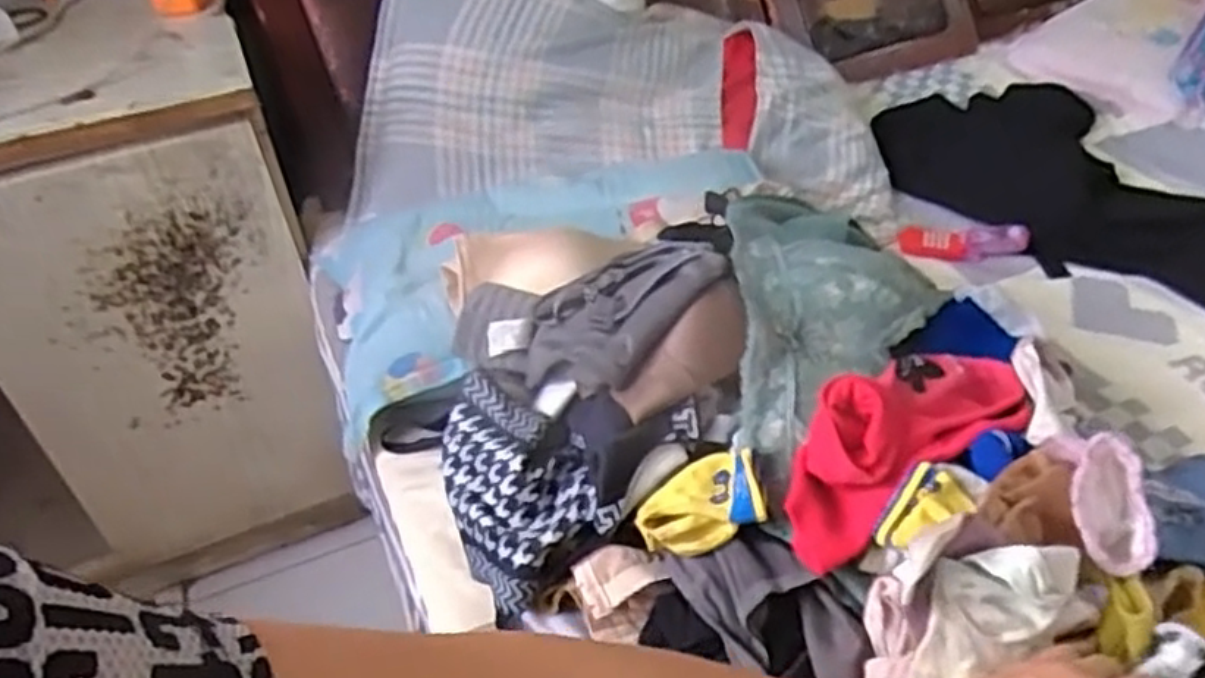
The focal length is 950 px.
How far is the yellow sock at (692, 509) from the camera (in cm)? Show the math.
Edge pixels: (641, 538), (757, 475)
Physical size ≈ 8.8 cm
Size in the image = √((757 − 641)² + (538 − 475)²) = 132 px
Depth = focal length × physical size ÷ size in the image = 950 × 8.8 ÷ 132 = 63.3 cm
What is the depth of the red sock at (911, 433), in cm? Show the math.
Edge pixels: (791, 544), (1015, 370)
Physical size ≈ 19.5 cm
Size in the image = √((1015 − 791)² + (544 − 370)²) = 284 px
Depth = focal length × physical size ÷ size in the image = 950 × 19.5 ÷ 284 = 65.2 cm
